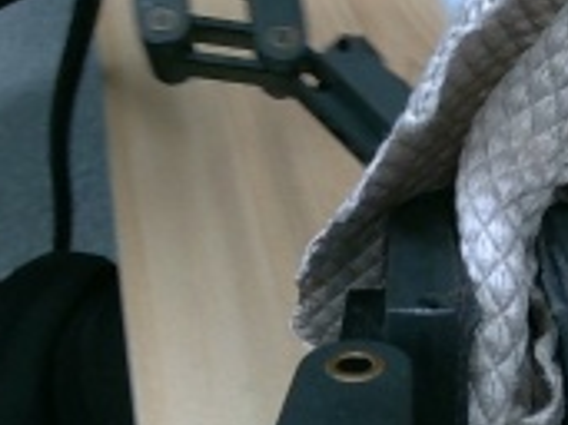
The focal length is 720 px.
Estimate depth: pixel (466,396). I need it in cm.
Depth: 8 cm.

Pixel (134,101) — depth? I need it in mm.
338 mm from the camera.

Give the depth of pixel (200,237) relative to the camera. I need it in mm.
Depth: 270 mm.

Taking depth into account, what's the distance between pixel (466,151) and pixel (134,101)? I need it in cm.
Estimated: 27 cm.

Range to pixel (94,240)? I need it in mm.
Roughly 1234 mm.

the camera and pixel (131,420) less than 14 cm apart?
no

